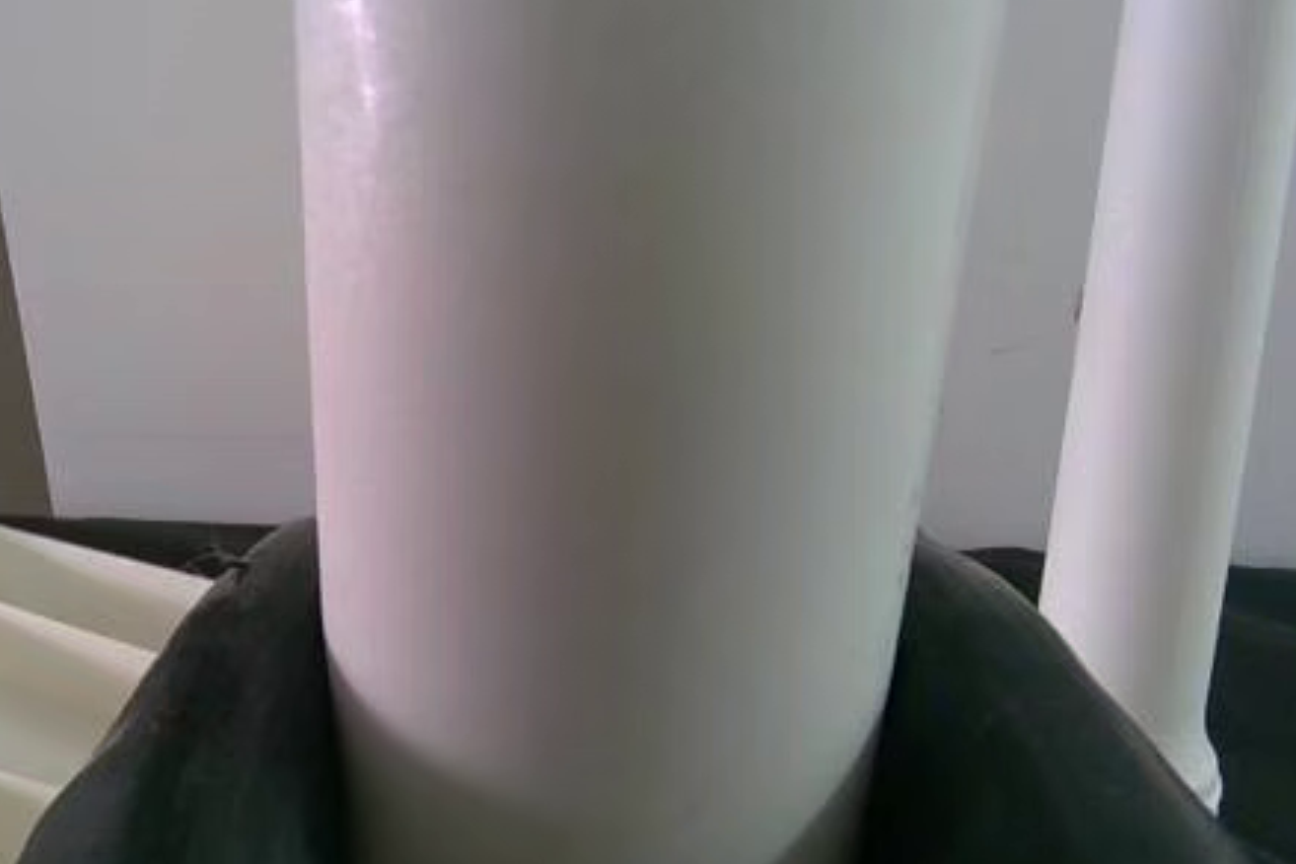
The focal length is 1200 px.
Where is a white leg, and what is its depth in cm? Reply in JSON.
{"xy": [652, 22], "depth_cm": 5.4}
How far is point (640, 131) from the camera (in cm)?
5.5
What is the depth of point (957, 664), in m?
0.067
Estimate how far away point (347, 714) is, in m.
0.071
